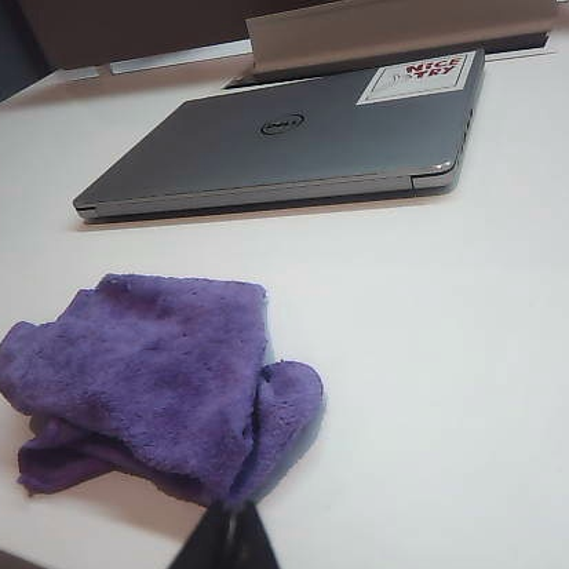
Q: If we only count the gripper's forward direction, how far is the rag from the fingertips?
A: About 15.4 cm.
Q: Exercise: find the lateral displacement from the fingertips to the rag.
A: 5.7 cm to the left.
